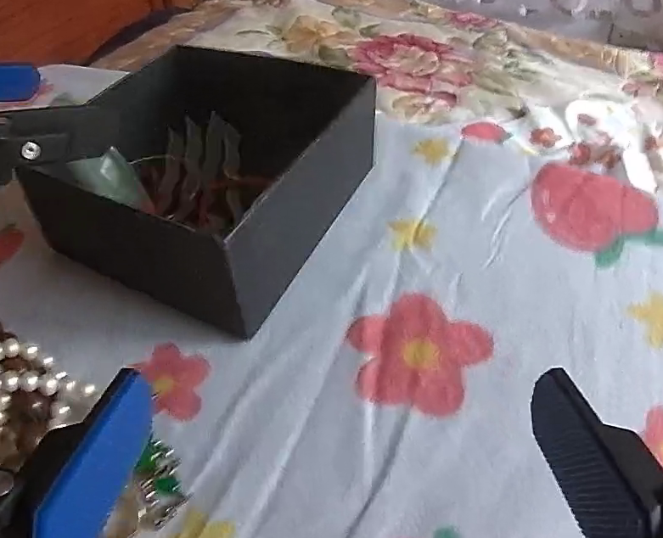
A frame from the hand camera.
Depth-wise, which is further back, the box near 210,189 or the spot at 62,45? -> Looks like the spot at 62,45.
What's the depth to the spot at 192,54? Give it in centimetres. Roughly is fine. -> Roughly 27 centimetres from the viewpoint.
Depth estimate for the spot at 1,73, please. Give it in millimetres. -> Roughly 194 millimetres.
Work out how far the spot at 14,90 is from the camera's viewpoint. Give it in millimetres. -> Depth: 203 millimetres.
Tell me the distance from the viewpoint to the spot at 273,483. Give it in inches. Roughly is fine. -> Roughly 6 inches.
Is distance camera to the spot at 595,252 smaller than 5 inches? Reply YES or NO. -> NO.
